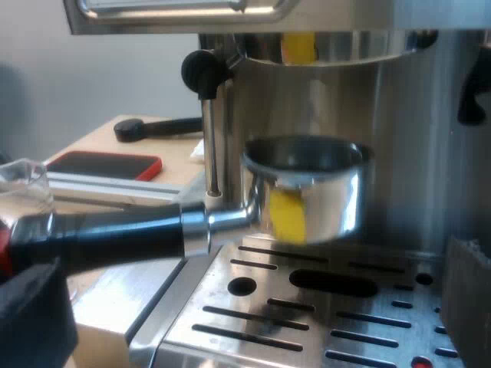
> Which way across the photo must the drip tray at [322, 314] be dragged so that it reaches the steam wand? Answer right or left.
left
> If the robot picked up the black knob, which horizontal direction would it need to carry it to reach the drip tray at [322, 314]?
right
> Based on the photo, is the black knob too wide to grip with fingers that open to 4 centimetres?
no
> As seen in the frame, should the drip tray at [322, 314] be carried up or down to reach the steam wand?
up
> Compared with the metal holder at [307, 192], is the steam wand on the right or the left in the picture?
left
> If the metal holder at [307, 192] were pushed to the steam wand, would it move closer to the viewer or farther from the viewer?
farther
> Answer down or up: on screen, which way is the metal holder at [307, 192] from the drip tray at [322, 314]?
up
